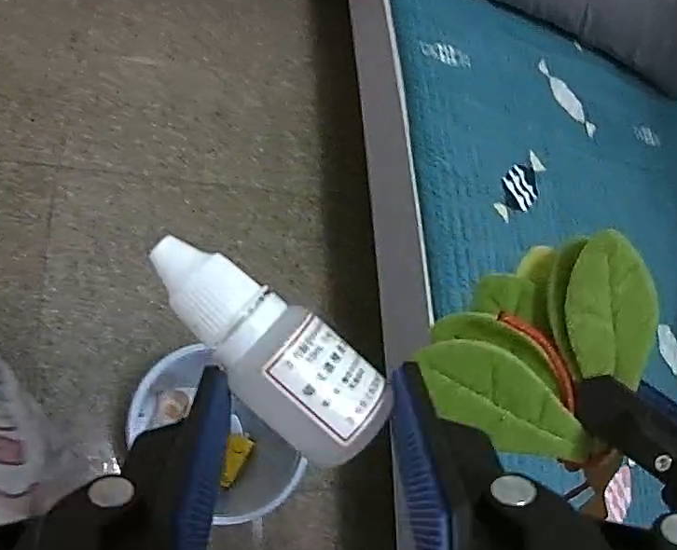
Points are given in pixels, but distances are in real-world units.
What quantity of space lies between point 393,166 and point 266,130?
0.456 meters

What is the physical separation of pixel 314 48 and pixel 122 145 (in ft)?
1.861

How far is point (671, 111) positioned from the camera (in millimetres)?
1218

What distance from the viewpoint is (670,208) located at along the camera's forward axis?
1.060 meters

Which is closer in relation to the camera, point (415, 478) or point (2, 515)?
point (415, 478)

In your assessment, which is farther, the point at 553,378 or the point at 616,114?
the point at 616,114

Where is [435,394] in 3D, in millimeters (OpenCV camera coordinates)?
(32, 40, 187)

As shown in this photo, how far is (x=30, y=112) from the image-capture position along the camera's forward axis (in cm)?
101.0

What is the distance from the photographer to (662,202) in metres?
1.048

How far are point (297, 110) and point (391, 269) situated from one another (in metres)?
0.585

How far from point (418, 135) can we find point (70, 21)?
0.855 meters

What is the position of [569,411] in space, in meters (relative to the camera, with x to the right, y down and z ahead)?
(0.077, 0.046, 0.176)

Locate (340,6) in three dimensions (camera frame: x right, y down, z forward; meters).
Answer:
(0.013, -0.734, 1.449)

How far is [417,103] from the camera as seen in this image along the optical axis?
2.803 feet

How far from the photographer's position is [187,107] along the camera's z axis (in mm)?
1165

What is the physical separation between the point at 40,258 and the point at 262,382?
982 millimetres

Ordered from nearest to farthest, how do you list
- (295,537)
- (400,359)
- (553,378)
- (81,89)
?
(553,378) → (400,359) → (295,537) → (81,89)

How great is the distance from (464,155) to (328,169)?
472mm

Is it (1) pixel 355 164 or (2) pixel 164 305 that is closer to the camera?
(2) pixel 164 305

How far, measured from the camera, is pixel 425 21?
911 millimetres

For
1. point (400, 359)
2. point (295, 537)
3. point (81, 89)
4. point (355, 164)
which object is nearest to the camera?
point (400, 359)

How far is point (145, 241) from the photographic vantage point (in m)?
1.035

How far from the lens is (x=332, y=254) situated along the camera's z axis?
3.910 feet
